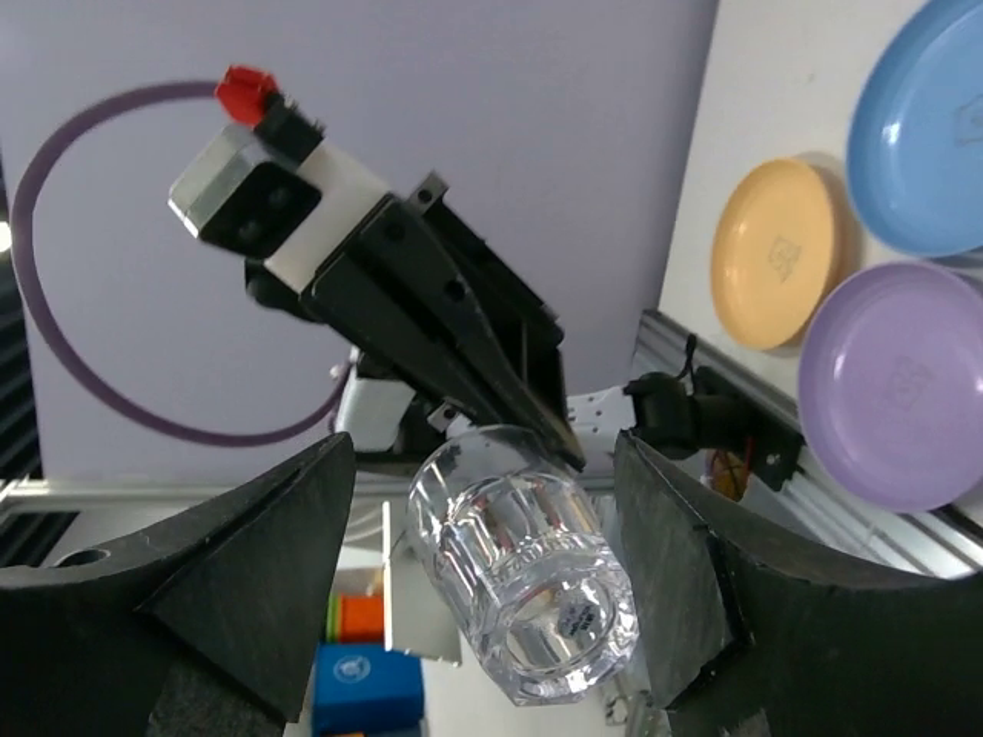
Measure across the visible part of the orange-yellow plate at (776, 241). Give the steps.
True size ≈ 19.4 cm
Edge pixels: (776, 160), (776, 346)
Apparent size = 346 - 160 = 186 px
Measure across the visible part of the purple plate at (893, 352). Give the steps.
True size ≈ 19.6 cm
Edge pixels: (890, 264), (890, 508)
Apparent size = 508 - 264 = 244 px
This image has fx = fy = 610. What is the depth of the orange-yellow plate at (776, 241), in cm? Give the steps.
Depth = focal length · true size / apparent size = 610 · 19.4 / 186 = 63.6 cm
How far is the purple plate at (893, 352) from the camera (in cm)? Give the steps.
Depth = focal length · true size / apparent size = 610 · 19.6 / 244 = 49.0 cm
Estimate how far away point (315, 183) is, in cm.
24.0
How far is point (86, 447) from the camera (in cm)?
86.0
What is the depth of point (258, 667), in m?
0.09
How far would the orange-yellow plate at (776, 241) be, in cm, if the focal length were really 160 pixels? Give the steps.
Depth = focal length · true size / apparent size = 160 · 19.4 / 186 = 16.7 cm
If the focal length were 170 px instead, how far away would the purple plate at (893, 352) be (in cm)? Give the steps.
Depth = focal length · true size / apparent size = 170 · 19.6 / 244 = 13.7 cm
